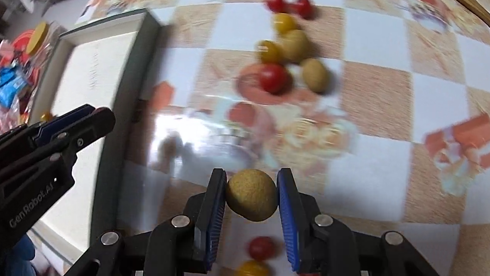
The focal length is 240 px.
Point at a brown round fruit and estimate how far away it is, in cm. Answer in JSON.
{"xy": [251, 195], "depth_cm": 10.2}
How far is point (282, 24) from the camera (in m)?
0.200
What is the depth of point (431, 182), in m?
0.145
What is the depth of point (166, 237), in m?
0.066
